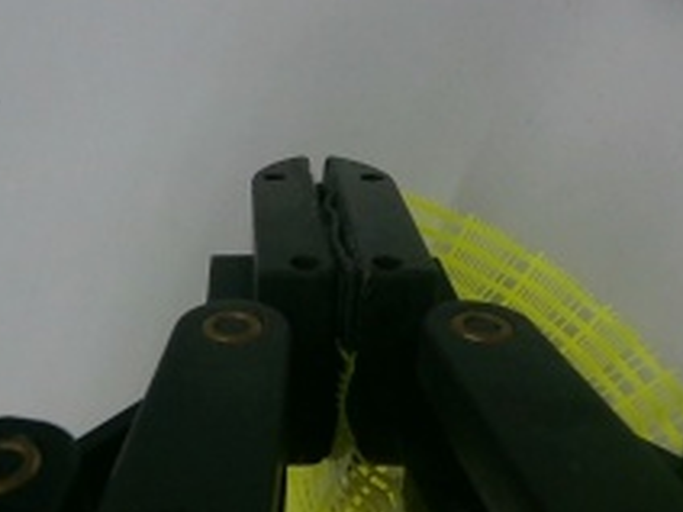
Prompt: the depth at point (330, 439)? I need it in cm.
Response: About 9.1 cm from the camera.

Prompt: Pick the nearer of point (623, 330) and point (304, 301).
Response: That would be point (304, 301).

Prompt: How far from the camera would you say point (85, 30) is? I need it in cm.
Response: It's 16.1 cm away.

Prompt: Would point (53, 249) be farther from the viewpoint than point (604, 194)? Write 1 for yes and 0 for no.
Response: 1

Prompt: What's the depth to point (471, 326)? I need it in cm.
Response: About 8.1 cm.

